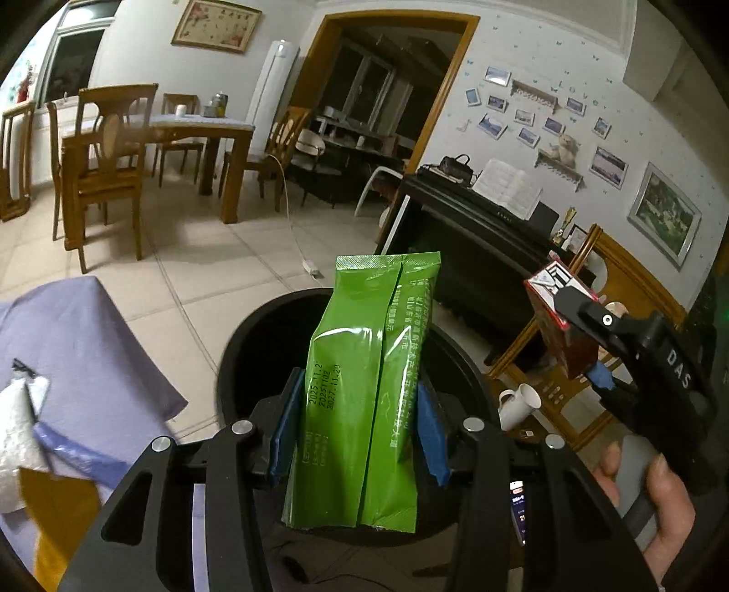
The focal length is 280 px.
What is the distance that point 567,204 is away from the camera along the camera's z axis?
143.9 cm

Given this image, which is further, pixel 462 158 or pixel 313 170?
pixel 313 170

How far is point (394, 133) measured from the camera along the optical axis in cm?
445.6

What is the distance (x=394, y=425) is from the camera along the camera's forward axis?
9.6cm

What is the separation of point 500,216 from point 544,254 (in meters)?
0.347

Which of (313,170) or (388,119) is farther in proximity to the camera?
(388,119)

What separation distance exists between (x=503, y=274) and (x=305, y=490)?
5.892ft

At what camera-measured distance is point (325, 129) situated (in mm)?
3364

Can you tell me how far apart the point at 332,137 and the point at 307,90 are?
79.7 cm

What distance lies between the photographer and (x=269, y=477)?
6.3cm

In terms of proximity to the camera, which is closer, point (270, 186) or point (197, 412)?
point (197, 412)

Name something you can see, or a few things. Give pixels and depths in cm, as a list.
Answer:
- green foil packet (364,387): 10.5 cm
- black trash bin (255,337): 23.9 cm

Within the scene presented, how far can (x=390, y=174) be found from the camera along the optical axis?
9.441ft

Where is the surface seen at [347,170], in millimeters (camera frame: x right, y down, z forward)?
(-125, -1527, 2933)

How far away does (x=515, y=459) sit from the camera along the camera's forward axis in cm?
6.5

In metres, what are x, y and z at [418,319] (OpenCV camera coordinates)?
(0.025, 0.006, 0.118)

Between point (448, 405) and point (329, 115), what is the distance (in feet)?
14.427

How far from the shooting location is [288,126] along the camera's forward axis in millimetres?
2133
